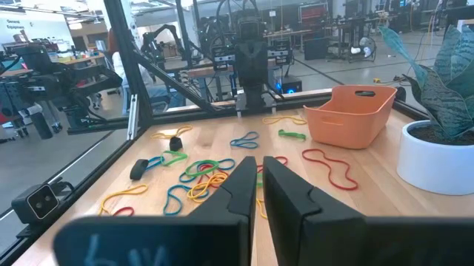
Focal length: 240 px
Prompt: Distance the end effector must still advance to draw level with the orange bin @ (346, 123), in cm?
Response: 32.7

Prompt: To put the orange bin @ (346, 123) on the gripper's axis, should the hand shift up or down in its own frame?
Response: down

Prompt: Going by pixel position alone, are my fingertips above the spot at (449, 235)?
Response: yes

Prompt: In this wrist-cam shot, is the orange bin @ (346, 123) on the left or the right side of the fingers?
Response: right

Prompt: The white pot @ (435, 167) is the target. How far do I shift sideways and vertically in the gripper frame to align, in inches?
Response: right: 10.5, down: 4.2

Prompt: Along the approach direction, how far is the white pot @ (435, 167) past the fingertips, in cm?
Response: 19.8

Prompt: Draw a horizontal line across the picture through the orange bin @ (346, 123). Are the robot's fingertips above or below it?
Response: below

